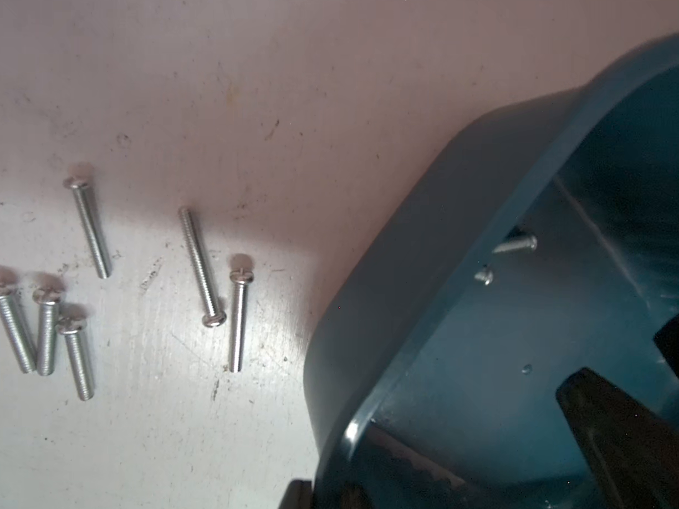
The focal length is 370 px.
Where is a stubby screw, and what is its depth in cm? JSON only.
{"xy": [69, 327], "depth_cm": 13.4}
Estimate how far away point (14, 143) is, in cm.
11.6
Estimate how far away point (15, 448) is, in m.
0.15
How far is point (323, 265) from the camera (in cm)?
15.2
